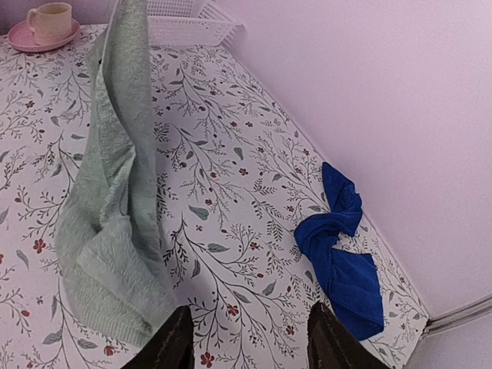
fingertip plane to the green towel @ column 118, row 290: 10.3 centimeters.
fingertip-to-blue towel @ column 347, row 276 distance: 36.9 centimeters.
left or right from the jaws to the green towel @ column 118, row 290: Left.
